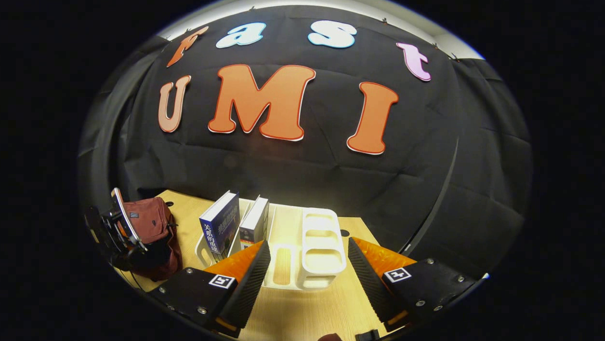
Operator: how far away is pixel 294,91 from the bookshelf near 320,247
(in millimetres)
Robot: About 501 millimetres apart.
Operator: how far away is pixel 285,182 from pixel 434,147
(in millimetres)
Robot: About 687 millimetres apart.
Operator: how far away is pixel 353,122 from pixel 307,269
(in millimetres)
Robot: About 493 millimetres apart.
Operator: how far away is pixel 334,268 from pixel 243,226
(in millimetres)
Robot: About 210 millimetres apart.
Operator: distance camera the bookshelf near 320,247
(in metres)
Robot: It's roughly 0.309 metres from the lens.
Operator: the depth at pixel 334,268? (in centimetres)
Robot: About 26.0 centimetres from the camera.
